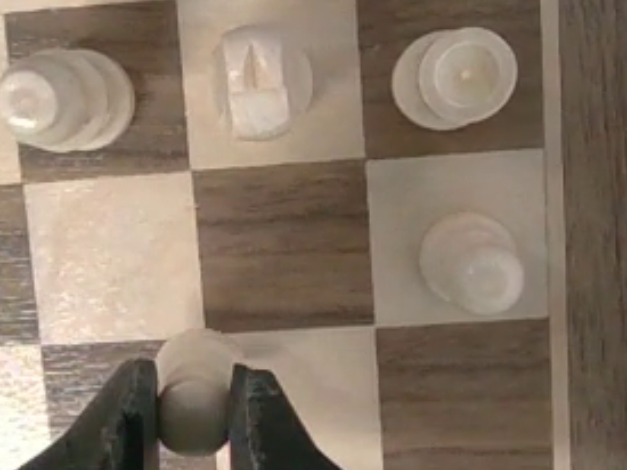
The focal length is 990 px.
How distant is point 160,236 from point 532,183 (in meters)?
0.066

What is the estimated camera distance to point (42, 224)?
177 mm

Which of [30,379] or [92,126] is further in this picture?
[30,379]

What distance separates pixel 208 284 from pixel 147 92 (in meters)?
0.036

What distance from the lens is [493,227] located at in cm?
16.8

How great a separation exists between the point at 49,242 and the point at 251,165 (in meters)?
0.040

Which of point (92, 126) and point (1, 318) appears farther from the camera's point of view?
point (1, 318)

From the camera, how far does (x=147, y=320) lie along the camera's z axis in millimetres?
179

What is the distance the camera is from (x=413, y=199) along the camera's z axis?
6.94 inches

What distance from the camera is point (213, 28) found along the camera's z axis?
172 millimetres

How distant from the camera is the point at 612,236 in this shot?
6.97 inches

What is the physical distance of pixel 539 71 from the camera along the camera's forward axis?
17.3 centimetres

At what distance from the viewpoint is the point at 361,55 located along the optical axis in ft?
0.567

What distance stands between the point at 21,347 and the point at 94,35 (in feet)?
0.192

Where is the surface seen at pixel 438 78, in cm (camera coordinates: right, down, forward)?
(1.7, -2.2, 14.3)

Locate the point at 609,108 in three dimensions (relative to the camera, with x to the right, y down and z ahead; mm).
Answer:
(50, -22, 174)

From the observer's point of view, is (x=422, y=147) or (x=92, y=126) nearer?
(x=92, y=126)

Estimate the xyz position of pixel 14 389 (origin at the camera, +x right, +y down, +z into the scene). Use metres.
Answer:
(-0.056, 0.029, 0.181)

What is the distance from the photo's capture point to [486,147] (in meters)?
0.175

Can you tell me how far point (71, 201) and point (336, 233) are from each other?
0.048 m

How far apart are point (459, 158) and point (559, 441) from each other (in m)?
0.055
